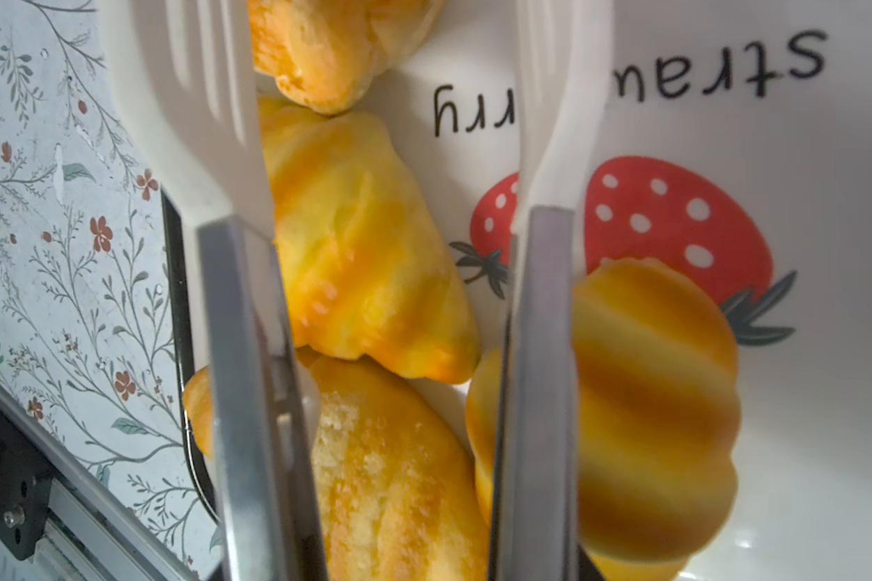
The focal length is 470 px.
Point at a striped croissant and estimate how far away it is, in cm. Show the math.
Pixel: (377, 297)
Edge pixels: (343, 115), (393, 371)
Apparent size = √((393 − 343)² + (371 − 115)²) = 261 px
Physical size ≈ 7.6 cm
Distance from the camera = focal length × physical size ÷ apparent size = 470 × 7.6 ÷ 261 = 13.7 cm
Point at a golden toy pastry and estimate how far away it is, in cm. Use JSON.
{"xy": [656, 346], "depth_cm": 11.1}
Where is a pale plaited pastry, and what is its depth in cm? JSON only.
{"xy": [405, 527], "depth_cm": 13.9}
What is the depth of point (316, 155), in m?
0.134
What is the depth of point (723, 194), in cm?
13.0
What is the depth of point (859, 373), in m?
0.120
